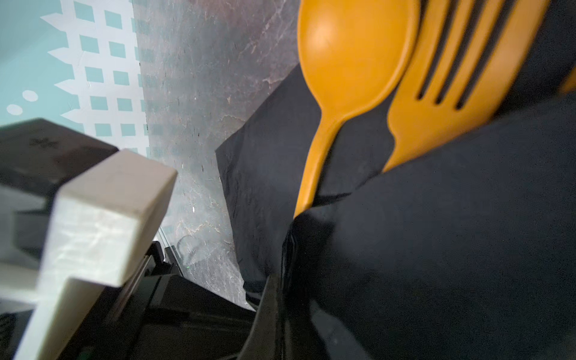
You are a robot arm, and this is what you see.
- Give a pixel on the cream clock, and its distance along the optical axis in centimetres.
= not visible
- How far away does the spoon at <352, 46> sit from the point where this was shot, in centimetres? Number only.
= 6.5
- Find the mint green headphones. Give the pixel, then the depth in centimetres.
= not in frame
